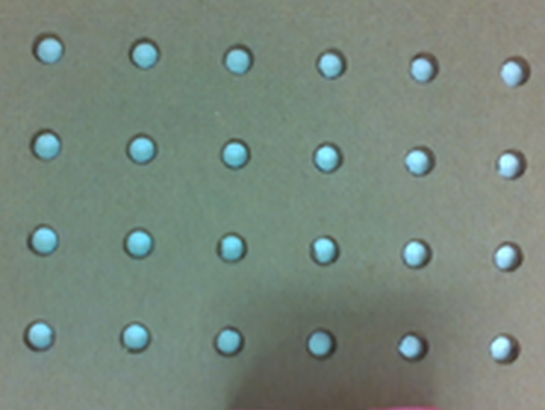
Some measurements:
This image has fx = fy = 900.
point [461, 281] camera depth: 25 centimetres
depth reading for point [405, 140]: 25 centimetres
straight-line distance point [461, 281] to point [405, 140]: 4 centimetres
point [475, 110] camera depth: 25 centimetres
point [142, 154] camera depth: 24 centimetres
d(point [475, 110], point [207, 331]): 9 centimetres
